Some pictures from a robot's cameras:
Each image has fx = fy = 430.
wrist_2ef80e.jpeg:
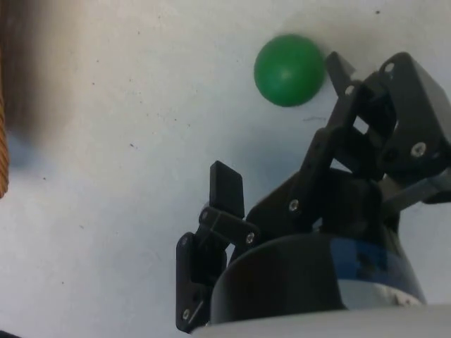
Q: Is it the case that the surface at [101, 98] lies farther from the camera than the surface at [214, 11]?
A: yes
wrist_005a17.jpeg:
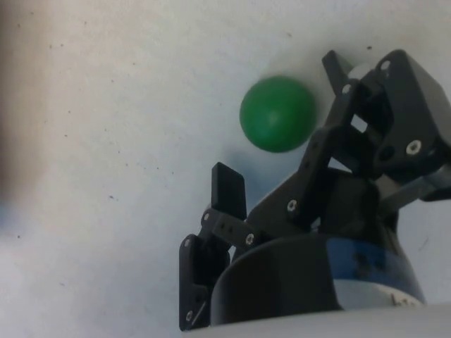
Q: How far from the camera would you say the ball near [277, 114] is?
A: about 22.8 centimeters
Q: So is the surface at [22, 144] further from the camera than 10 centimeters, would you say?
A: yes
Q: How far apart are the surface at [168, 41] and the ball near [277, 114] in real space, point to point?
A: about 7.6 centimeters
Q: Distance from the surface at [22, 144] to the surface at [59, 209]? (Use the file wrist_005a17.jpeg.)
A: about 6.2 centimeters
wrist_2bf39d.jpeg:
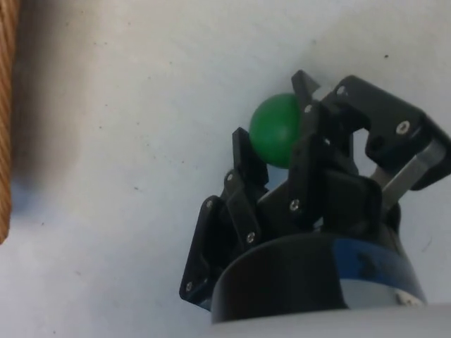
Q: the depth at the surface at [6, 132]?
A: about 24.8 centimeters
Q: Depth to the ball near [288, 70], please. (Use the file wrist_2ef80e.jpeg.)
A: about 24.9 centimeters
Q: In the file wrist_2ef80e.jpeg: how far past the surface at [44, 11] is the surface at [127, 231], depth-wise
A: about 14.7 centimeters
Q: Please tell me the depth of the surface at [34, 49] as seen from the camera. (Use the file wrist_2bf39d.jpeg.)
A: about 27.6 centimeters
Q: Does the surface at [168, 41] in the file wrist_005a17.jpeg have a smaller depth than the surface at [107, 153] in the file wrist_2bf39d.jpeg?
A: yes
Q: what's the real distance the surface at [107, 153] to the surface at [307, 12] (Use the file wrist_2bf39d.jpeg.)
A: about 17.3 centimeters
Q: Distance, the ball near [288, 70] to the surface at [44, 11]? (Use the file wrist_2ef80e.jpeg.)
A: about 16.4 centimeters
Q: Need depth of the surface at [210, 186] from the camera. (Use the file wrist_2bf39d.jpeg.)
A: about 33.7 centimeters
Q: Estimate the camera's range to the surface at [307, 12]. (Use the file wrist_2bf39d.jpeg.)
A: about 25.3 centimeters
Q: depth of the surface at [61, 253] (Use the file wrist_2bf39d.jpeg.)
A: about 39.5 centimeters
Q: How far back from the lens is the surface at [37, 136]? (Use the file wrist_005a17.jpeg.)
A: about 29.1 centimeters
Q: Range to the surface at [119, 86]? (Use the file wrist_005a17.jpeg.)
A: about 26.4 centimeters
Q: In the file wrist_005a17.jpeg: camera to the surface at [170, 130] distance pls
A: about 28.3 centimeters
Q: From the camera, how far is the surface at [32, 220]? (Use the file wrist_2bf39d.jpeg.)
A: about 37.0 centimeters
